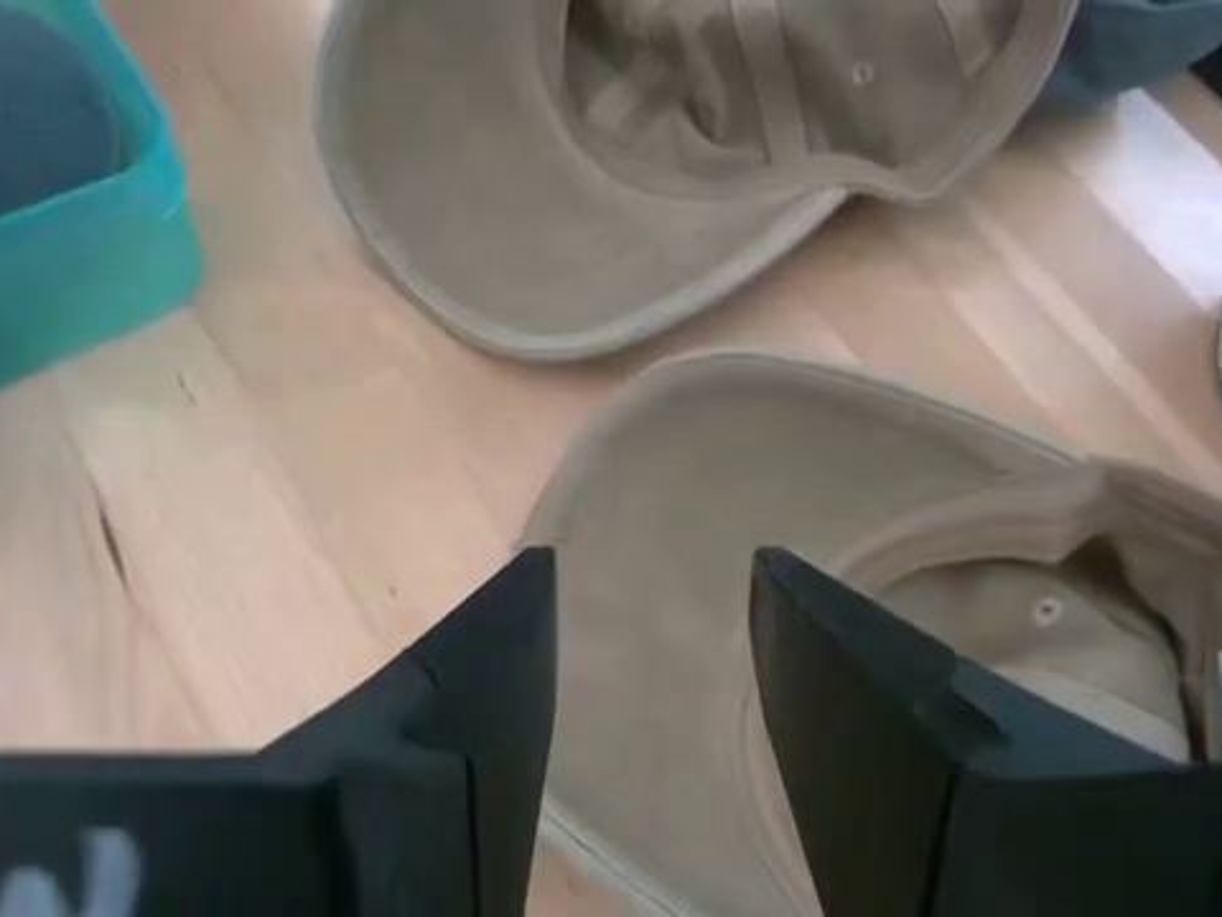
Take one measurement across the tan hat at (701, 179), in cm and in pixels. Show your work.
Actual size ≈ 21.8 cm
Endpoints: (332, 179), (950, 179)
Size in the image = 950 - 332 = 618 px
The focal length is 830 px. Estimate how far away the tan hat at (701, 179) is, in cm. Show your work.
Distance = focal length * actual size / size in the image = 830 * 21.8 / 618 = 29.3 cm
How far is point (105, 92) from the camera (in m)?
0.264
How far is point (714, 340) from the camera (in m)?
0.293
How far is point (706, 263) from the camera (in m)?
0.279
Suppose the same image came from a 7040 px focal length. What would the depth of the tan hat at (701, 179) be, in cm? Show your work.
Distance = focal length * actual size / size in the image = 7040 * 21.8 / 618 = 248.3 cm
